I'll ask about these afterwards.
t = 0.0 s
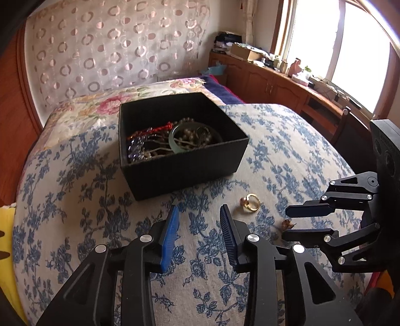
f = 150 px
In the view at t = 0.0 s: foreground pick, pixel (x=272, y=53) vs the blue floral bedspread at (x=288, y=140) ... the blue floral bedspread at (x=288, y=140)
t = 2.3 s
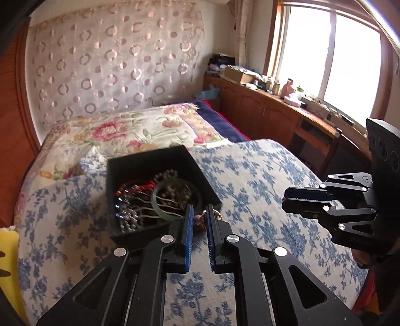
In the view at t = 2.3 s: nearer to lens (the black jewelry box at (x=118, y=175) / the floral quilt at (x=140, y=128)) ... the black jewelry box
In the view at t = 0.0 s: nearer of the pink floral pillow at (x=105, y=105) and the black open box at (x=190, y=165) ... the black open box
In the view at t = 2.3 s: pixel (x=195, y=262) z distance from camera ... 0.17 meters
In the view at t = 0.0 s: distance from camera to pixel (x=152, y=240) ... 0.08 meters
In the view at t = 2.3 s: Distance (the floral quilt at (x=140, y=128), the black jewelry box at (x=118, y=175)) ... 0.86 meters
